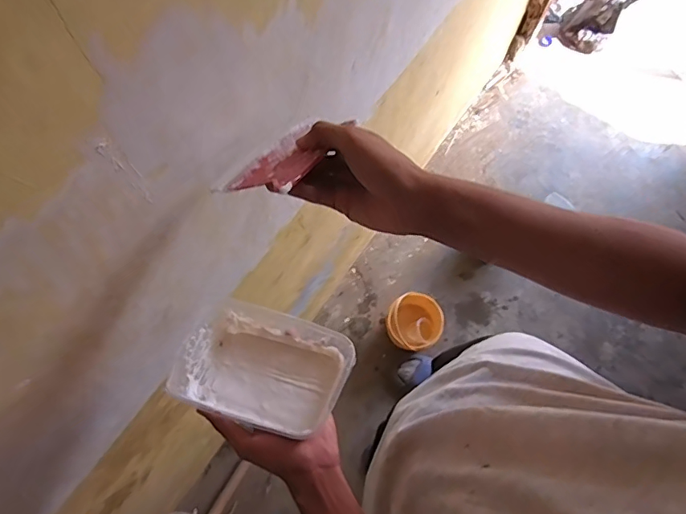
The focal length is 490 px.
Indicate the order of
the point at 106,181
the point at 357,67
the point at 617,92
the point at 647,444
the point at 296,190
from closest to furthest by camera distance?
the point at 647,444, the point at 106,181, the point at 296,190, the point at 357,67, the point at 617,92

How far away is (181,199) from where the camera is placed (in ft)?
1.569

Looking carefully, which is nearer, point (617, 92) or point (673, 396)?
point (673, 396)

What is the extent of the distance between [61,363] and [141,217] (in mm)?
165

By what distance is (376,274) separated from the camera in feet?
5.193

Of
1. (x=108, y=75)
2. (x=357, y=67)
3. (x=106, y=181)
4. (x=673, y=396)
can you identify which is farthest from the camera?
(x=673, y=396)

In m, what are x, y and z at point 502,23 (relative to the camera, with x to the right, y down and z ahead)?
(0.509, -0.745, 1.550)

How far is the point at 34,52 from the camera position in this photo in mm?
268

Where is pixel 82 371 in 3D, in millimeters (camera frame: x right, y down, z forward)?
(-274, 121, 511)

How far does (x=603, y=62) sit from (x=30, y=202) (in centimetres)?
196.0

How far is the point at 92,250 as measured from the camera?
0.408 m

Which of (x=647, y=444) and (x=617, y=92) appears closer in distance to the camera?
(x=647, y=444)

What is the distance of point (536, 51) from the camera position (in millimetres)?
1768

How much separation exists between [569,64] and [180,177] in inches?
68.53

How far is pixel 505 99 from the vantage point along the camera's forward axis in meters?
1.681

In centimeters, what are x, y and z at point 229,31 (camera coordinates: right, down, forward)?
(-9.2, -18.3, 39.5)

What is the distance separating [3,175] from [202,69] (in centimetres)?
16.5

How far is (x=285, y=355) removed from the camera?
53.2 centimetres

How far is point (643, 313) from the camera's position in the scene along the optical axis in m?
0.394

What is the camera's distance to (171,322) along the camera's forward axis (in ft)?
2.044

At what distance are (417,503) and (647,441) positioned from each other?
8.92 inches

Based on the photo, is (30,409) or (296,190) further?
(30,409)

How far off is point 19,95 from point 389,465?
434 mm
